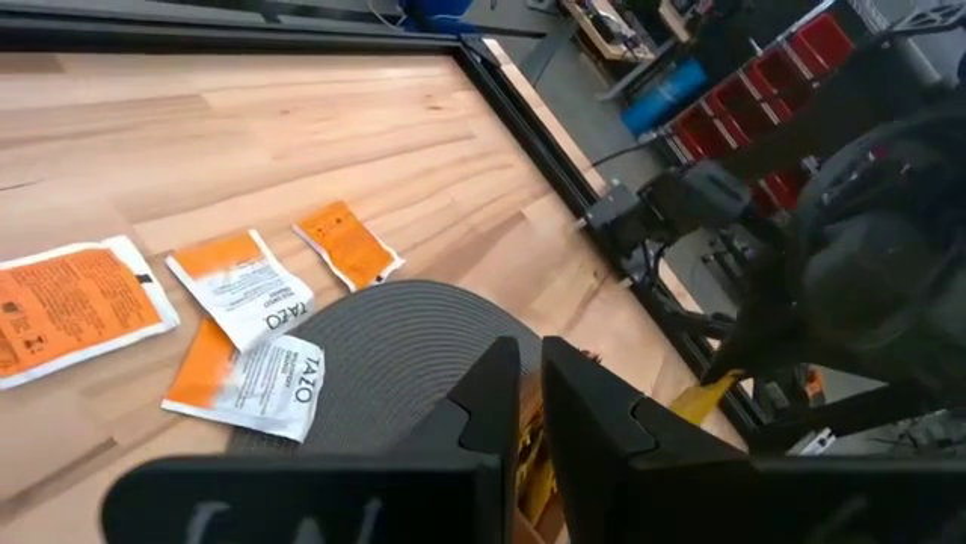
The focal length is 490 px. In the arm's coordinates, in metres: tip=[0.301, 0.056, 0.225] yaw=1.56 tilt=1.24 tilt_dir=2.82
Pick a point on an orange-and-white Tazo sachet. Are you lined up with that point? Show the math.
Orange-and-white Tazo sachet: pixel (257, 299)
Spot straight below the gripper: below the picture
Gap right in the picture ≈ -0.024 m
Gap up in the picture ≈ 0.146 m
Picture right, in the arm's axes = (cos(yaw), sin(yaw)) = (cos(1.56), sin(1.56)) = (0.011, 1.000)
Picture up, in the arm's axes = (-sin(yaw), cos(yaw)) = (-1.000, 0.011)
Move = gap right × picture right + gap up × picture up = -0.024 × (0.011, 1.000) + 0.146 × (-1.000, 0.011) = (-0.146, -0.022) m
New position = tip + move = (0.301, 0.056) + (-0.146, -0.022) = (0.155, 0.034) m
Length of the move = √((-0.146)² + (-0.022)²) = 0.148 m
Lined up (within 0.02 m)? 0.148 ≥ 0.02, so no
